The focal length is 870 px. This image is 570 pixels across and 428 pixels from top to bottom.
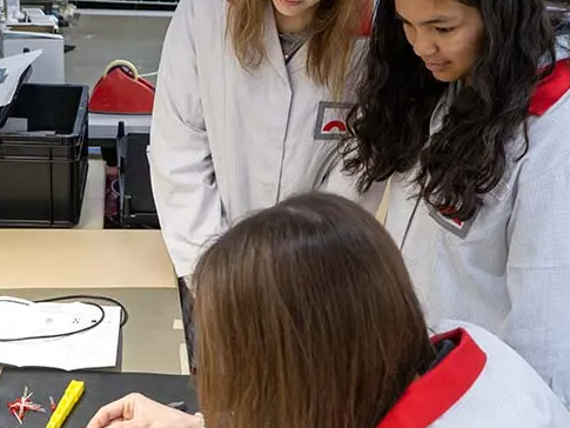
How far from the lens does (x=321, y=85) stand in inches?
53.9

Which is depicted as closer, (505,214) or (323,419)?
(323,419)

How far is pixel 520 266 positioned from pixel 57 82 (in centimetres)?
150

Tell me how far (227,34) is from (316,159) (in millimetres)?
249

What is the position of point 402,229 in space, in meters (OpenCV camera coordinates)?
(0.17, 0.02, 1.25)

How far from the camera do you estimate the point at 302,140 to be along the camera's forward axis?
1.42 meters

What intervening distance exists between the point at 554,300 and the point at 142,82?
1502 millimetres

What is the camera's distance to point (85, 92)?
2009mm

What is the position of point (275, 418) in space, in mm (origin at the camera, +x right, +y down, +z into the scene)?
(-9, 181, 776)

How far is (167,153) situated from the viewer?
151cm

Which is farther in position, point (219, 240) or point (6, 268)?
point (6, 268)

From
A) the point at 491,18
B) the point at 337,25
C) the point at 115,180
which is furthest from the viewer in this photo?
the point at 115,180

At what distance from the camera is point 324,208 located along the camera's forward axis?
76 centimetres

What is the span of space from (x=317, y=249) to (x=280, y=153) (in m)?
0.71

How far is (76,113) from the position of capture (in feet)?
6.35

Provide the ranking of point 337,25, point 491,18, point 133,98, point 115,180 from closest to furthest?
point 491,18 < point 337,25 < point 115,180 < point 133,98

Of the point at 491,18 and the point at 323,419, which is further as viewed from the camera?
the point at 491,18

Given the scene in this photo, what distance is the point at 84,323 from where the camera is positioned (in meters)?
1.39

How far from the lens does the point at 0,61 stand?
6.58 feet

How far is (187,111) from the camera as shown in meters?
1.49

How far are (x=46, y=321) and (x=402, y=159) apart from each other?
0.63 meters

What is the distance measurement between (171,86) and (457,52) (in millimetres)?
592

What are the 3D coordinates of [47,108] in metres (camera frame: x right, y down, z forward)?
(-0.57, -0.25, 2.04)
